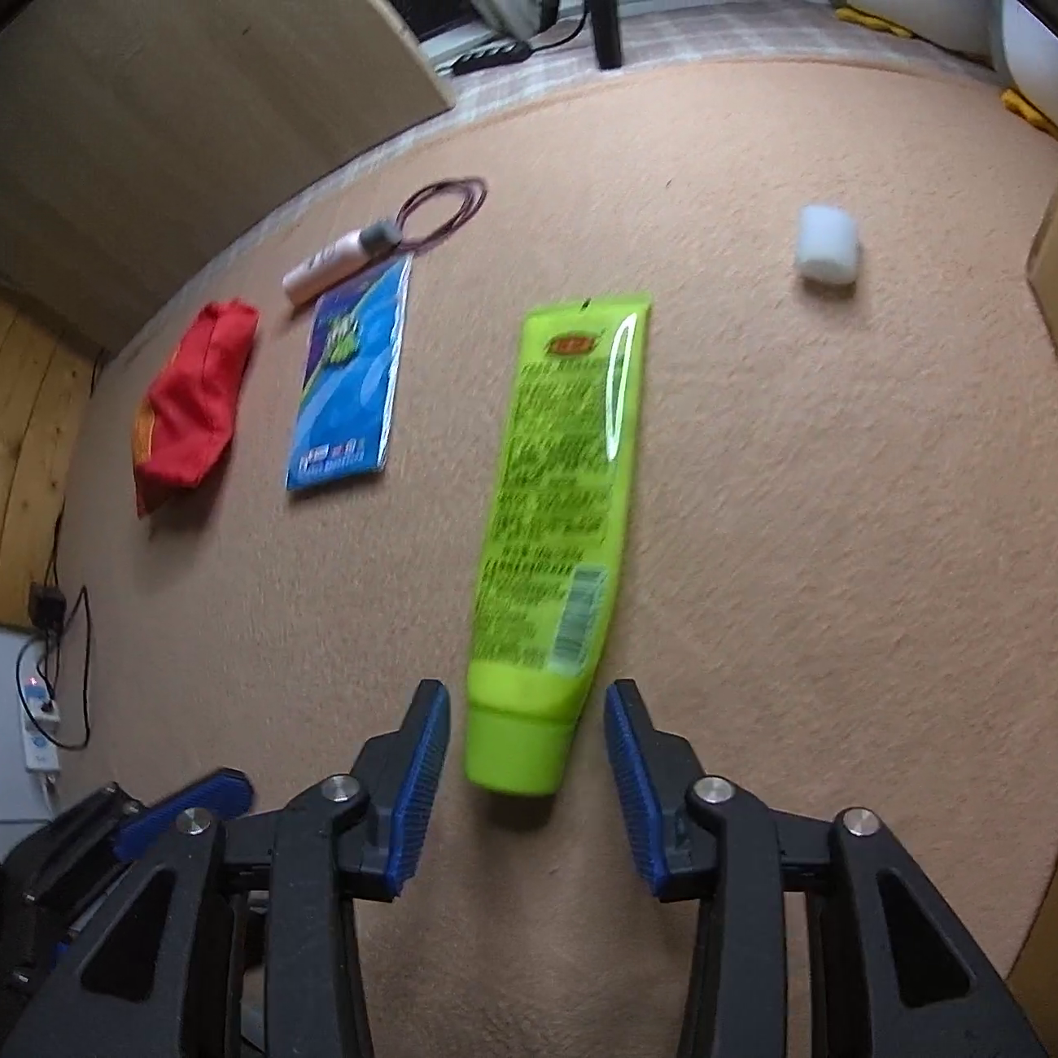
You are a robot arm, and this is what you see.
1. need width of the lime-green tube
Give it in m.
0.039 m
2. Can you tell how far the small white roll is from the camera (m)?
0.111 m
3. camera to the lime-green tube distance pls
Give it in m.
0.134 m
